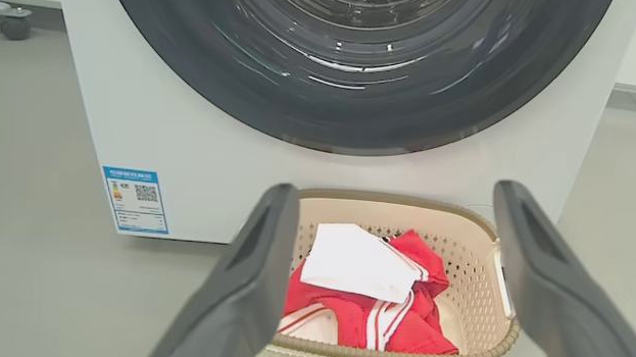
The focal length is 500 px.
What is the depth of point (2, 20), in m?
1.016
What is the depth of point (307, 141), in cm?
56.0
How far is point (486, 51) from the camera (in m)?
0.508
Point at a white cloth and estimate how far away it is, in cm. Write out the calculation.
Position in the image: (357, 263)
Opposite edges: (312, 249), (423, 275)
Size in pixels = sqrt((423 - 312)^2 + (275 - 249)^2) = 114 px
True size ≈ 12.6 cm
Distance = focal length * true size / size in pixels = 500 * 12.6 / 114 = 55.3 cm
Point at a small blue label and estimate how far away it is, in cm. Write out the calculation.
Position in the image: (130, 184)
Opposite edges: (111, 205), (161, 195)
Size in pixels = sqrt((161 - 111)^2 + (205 - 195)^2) = 51 px
True size ≈ 6.6 cm
Distance = focal length * true size / size in pixels = 500 * 6.6 / 51 = 64.7 cm
